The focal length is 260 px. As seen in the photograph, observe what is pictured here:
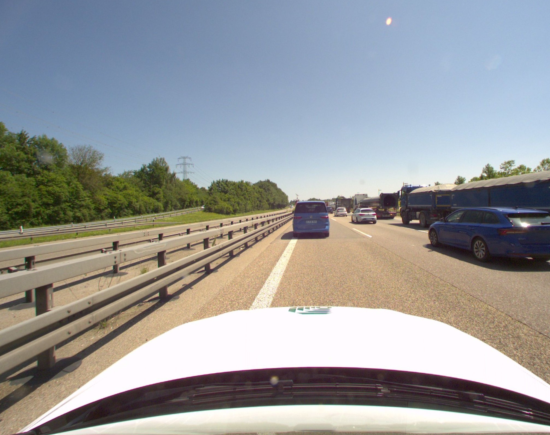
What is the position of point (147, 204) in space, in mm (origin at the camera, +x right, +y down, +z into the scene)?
(-33000, -3480, 75146)

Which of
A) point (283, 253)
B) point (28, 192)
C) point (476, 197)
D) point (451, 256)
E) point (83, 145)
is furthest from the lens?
point (83, 145)

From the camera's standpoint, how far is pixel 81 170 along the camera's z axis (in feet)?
181

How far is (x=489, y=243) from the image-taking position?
6171mm

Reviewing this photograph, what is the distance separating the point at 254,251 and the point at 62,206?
155 ft

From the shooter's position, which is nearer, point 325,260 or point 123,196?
point 325,260

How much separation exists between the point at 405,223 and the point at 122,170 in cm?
8158

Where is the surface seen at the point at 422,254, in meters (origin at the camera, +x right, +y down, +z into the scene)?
(4.60, 1.14, 7.76)

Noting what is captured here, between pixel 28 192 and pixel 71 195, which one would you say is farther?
pixel 71 195

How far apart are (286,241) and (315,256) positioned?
390cm

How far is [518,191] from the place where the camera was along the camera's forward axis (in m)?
8.99

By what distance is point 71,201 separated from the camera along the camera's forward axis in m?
48.0

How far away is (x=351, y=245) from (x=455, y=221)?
3708 mm

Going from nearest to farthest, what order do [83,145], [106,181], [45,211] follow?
[45,211] → [83,145] → [106,181]

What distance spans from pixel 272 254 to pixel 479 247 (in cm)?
602

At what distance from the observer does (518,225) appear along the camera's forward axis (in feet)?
18.0

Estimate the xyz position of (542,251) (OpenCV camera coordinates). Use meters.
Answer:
(5.98, 0.76, 5.24)

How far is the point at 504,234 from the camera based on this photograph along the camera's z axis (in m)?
5.72

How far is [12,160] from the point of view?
42.5m

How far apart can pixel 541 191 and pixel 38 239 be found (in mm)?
36117

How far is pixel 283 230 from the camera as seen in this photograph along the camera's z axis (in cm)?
1822

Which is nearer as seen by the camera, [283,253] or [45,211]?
[283,253]

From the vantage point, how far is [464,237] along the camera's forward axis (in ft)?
23.7
